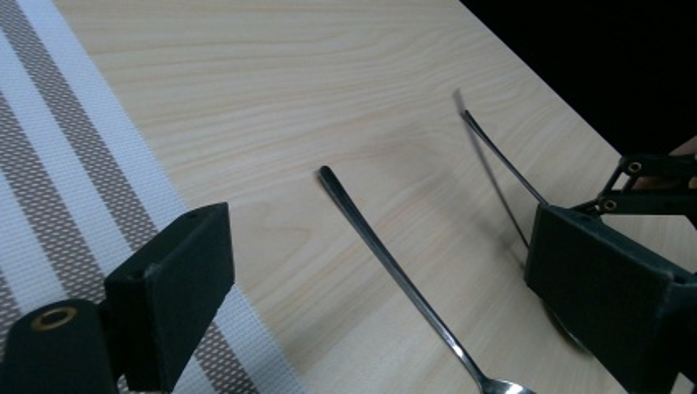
the surface at [158, 64] distance to camera: 191 mm.
the surface at [234, 138] distance to camera: 186 mm.
the surface at [104, 163] distance to camera: 147 mm.
the surface at [323, 352] distance to camera: 144 mm.
the surface at [357, 357] distance to camera: 150 mm.
the surface at [337, 50] distance to camera: 285 mm.
estimated depth of the surface at [661, 209]: 177 mm.
3D dist the surface at [357, 357] to the surface at [337, 50]: 230 mm.
